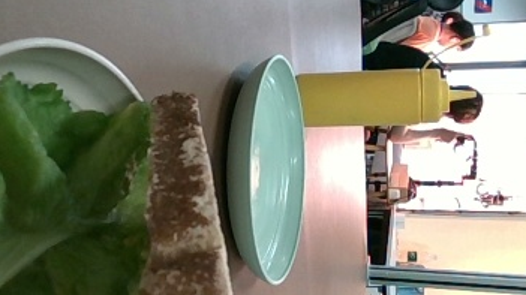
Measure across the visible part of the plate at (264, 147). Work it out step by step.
True size: about 18.6 cm
Opposite edges: (259, 275), (272, 57)
Size in pixels = sqrt((272 - 259)^2 + (275 - 57)^2) = 218 px
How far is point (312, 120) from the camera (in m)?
0.67
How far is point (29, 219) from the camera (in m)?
0.17
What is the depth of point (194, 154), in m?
0.16
